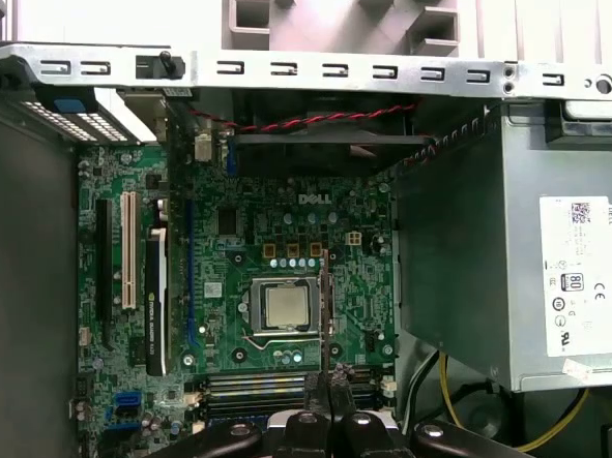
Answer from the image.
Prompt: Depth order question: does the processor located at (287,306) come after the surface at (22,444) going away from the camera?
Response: Yes

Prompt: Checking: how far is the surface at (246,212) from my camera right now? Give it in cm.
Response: About 32.4 cm

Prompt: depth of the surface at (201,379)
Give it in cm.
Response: About 31.2 cm

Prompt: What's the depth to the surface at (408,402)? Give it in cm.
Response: About 32.9 cm

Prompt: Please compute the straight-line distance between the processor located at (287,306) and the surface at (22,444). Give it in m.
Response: About 0.184 m

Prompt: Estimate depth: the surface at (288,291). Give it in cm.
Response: About 31.9 cm

